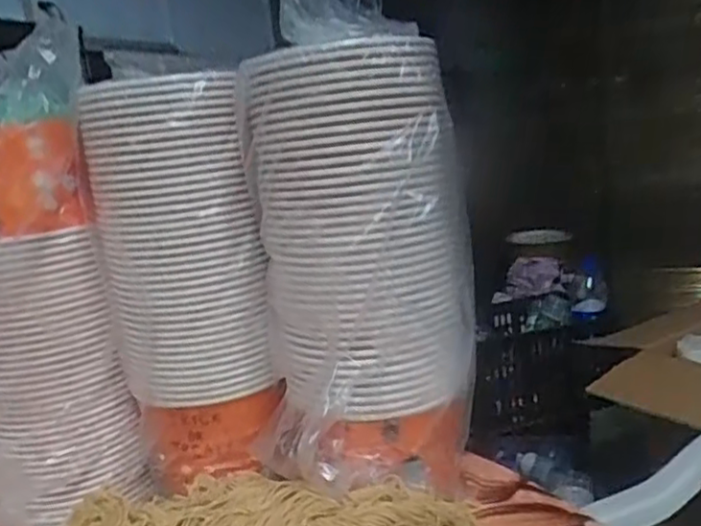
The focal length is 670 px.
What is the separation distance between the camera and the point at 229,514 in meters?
0.526

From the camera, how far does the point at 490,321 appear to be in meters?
1.984

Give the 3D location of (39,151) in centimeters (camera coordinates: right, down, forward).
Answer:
(-28.0, -10.1, 60.3)

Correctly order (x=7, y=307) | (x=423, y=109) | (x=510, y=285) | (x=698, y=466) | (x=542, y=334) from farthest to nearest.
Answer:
(x=510, y=285), (x=542, y=334), (x=698, y=466), (x=7, y=307), (x=423, y=109)

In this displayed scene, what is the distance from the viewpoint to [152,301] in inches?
24.46

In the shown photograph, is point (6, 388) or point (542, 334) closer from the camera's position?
point (6, 388)

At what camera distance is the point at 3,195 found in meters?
0.586

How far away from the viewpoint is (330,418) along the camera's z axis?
526mm

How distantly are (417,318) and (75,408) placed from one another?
13.79 inches

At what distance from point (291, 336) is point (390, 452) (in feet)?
0.421

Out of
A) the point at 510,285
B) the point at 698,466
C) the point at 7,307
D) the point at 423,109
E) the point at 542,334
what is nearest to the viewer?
the point at 423,109

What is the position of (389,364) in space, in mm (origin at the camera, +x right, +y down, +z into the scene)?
(32, 82, 546)

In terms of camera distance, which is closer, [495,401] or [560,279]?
[495,401]

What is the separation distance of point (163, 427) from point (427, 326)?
0.279 meters

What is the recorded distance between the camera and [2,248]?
0.583 m

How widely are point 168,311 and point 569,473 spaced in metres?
1.286

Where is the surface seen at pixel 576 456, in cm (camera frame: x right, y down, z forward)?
(60.0, 51.2, 178.0)

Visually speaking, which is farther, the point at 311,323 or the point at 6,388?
the point at 6,388

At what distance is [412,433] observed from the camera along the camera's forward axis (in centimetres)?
56.1

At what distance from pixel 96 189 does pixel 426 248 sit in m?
0.304

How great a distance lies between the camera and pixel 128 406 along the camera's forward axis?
2.234ft

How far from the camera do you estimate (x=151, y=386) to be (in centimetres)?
64.1

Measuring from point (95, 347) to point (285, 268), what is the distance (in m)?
0.230
